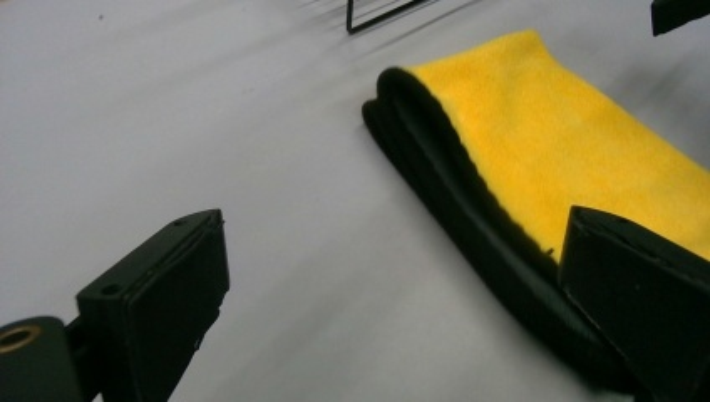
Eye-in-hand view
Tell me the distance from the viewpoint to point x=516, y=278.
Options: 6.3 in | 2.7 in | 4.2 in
6.3 in
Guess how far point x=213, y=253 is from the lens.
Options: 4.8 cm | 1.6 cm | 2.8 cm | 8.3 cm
8.3 cm
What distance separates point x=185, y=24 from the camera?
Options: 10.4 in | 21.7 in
10.4 in
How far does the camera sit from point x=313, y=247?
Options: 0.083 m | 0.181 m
0.181 m
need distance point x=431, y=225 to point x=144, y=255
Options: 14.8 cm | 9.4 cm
14.8 cm
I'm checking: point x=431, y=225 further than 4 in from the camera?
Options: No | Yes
Yes
